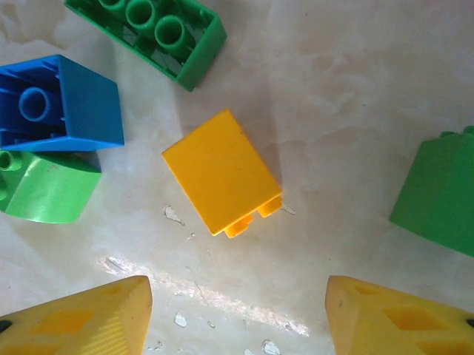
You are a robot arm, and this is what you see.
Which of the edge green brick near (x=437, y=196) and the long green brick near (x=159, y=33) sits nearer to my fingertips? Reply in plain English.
The edge green brick, it's closer.
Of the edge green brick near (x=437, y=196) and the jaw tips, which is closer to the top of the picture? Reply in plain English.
The edge green brick near (x=437, y=196) is nearer the top of the picture than the jaw tips.
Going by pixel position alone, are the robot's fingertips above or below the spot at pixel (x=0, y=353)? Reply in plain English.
In the frame, the robot's fingertips are above the spot at pixel (x=0, y=353).
